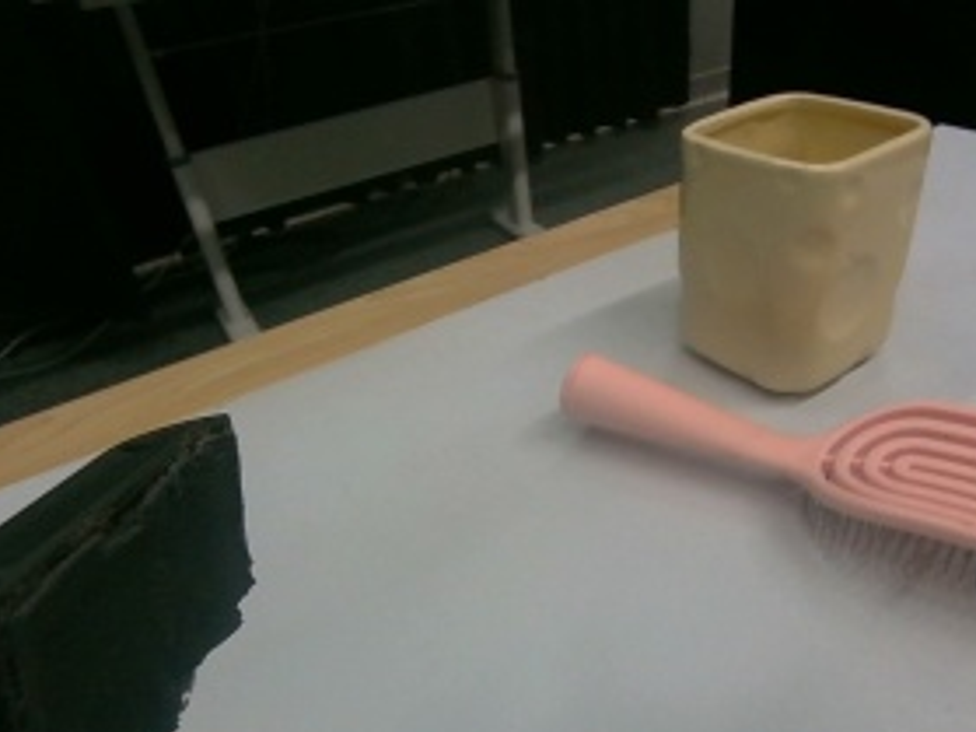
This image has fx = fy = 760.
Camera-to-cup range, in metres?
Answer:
~0.322m
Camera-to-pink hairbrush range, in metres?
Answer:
~0.267m
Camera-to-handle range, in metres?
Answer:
~0.316m
